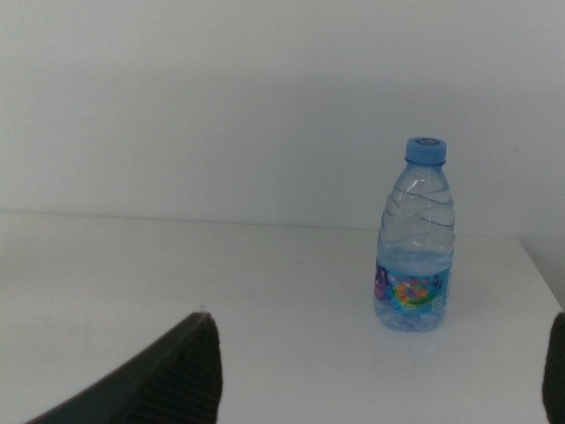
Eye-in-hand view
Input: Estimate the straight-line distance from the gripper tips to the bottle at (x=415, y=244). Reply in plain English.
Output: About 321 mm straight-line.
